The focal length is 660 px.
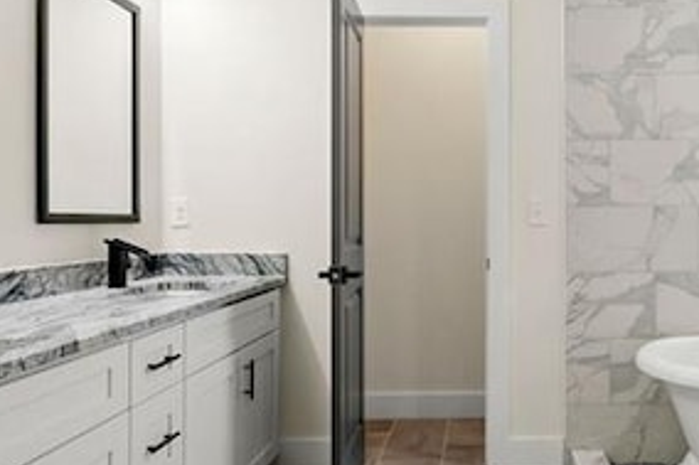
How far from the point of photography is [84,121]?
266cm

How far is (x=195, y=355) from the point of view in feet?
7.22

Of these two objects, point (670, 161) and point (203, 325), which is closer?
point (203, 325)

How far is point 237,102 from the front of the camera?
10.4 ft

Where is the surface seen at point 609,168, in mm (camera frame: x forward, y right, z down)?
(2762, 1164, -288)

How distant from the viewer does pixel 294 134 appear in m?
3.11

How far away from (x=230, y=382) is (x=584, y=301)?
1.49m

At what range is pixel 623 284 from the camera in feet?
9.01

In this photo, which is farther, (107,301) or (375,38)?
(375,38)

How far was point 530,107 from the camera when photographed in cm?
286

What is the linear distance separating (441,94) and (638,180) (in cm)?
145

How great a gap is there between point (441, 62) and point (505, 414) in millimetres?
2064

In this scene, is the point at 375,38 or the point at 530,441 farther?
the point at 375,38

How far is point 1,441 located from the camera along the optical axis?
4.50ft

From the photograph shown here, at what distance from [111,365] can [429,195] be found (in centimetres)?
243

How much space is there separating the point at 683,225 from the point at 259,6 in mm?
2139

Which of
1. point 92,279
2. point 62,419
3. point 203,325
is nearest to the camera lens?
point 62,419

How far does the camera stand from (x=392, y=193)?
3.94m

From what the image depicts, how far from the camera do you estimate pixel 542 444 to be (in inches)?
113

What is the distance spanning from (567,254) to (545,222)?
18 cm

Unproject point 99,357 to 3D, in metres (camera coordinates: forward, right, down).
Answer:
(1.69, -0.54, 0.29)

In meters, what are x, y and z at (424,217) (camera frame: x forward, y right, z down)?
(3.89, 0.47, -0.09)

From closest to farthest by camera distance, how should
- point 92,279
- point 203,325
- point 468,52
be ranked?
point 203,325, point 92,279, point 468,52
